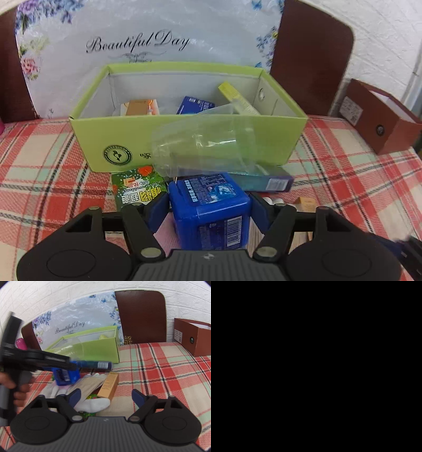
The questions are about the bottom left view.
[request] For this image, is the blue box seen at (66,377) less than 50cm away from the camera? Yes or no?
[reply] yes
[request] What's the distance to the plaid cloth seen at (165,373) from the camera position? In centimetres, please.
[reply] 23.6cm, roughly.
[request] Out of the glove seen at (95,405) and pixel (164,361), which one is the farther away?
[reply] It would be pixel (164,361).
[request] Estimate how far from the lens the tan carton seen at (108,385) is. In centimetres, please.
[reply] Somewhere near 20.7cm.
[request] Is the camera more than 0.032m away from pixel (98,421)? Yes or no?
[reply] yes
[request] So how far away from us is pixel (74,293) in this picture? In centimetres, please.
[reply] 34.0cm.
